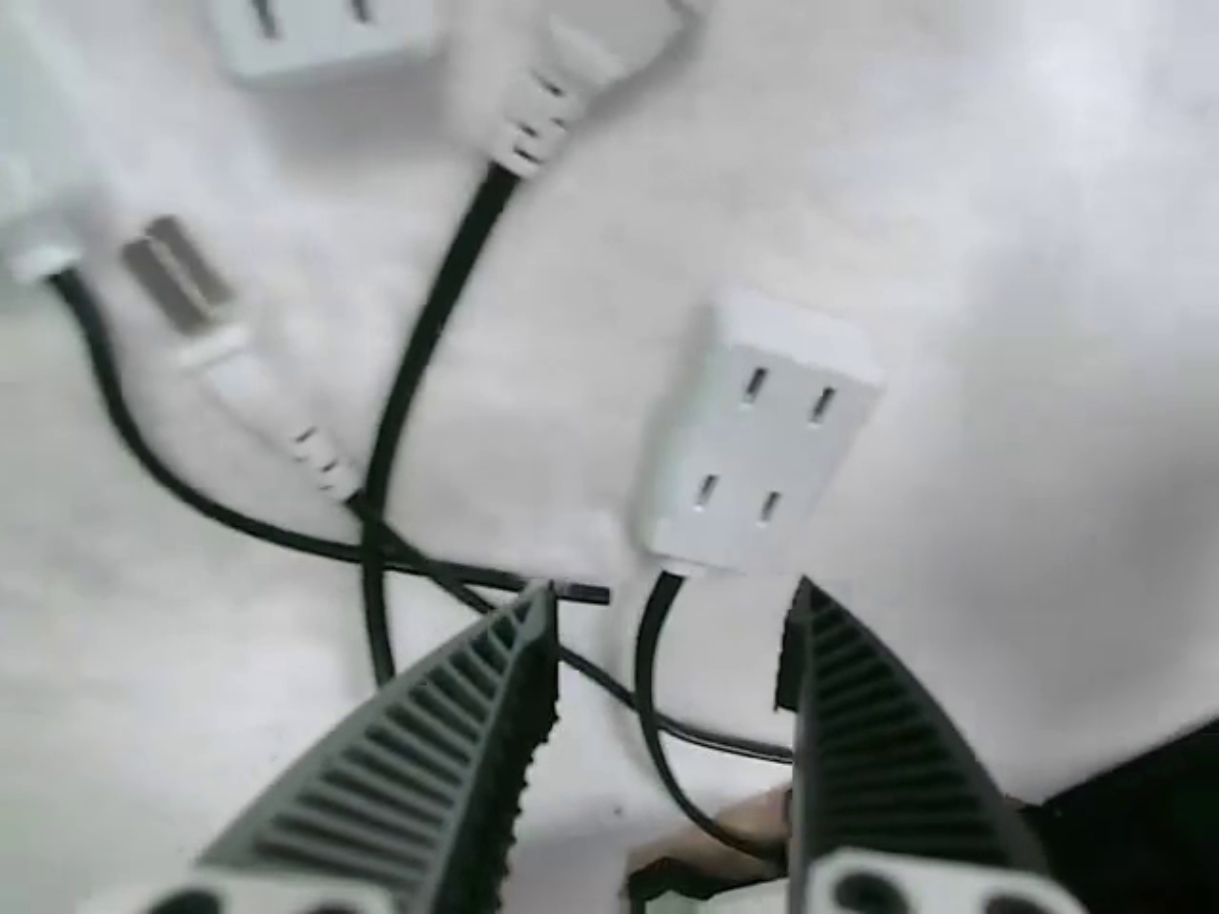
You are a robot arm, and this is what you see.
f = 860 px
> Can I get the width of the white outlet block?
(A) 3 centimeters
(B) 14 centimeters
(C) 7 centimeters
(A)
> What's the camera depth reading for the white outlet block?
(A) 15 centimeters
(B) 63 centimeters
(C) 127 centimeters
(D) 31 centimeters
(A)
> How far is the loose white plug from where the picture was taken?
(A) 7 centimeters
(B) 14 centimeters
(B)
